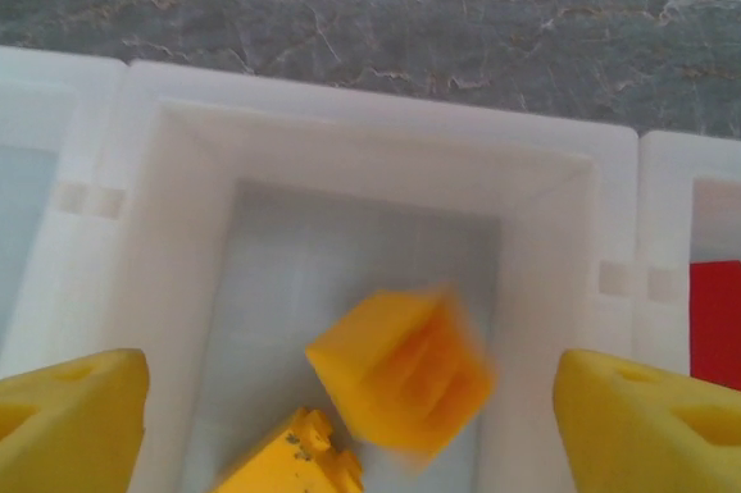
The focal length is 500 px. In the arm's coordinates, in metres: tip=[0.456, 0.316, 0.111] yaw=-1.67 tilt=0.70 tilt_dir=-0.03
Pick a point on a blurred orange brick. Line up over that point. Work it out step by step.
Blurred orange brick: at (404, 375)
Where the gripper would land: (361, 356)
Offset right in the image ≈ 0.012 m
Offset up in the image ≈ -0.005 m
Image right, in the arm's axes = (cos(yaw), sin(yaw)) = (cos(-1.67), sin(-1.67)) = (-0.099, -0.995)
Image up, in the arm's axes = (-sin(yaw), cos(yaw)) = (0.995, -0.099)
Move = offset right · image right + offset up · image up = 0.012 · (-0.099, -0.995) + (-0.005) · (0.995, -0.099) = (-0.006, -0.011) m
Target = tip + move = (0.456, 0.316) + (-0.006, -0.011) = (0.450, 0.305) m
Distance to move = √((-0.006)² + (-0.011)²) = 0.013 m
Lined up to begin with (within 0.02 m)? 0.013 < 0.02, so yes
